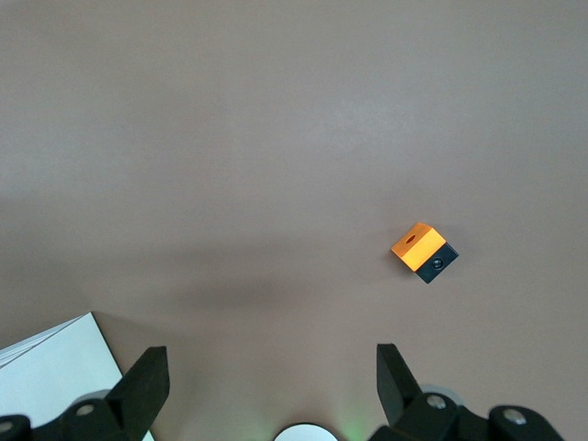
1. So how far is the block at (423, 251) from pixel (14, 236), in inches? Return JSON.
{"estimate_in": 30}
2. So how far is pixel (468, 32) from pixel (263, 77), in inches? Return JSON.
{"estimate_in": 14}
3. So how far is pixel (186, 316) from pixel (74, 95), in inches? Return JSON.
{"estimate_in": 18}
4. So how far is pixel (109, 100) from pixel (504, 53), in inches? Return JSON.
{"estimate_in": 27}
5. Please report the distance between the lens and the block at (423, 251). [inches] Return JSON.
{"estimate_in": 23}
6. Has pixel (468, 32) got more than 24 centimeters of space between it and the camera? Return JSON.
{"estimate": true}
